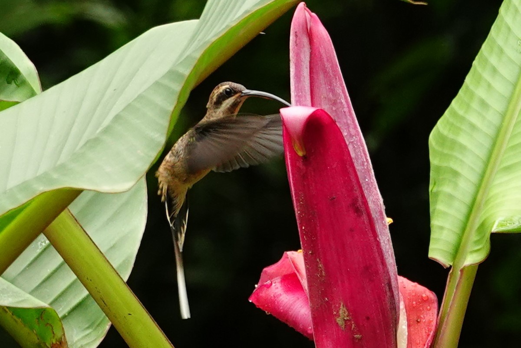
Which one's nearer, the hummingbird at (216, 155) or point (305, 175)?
point (305, 175)
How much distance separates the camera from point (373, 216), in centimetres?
42.7 cm
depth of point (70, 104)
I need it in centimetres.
41.8 cm
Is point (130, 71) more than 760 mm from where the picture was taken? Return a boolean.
false
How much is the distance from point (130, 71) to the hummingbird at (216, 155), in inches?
8.0 in
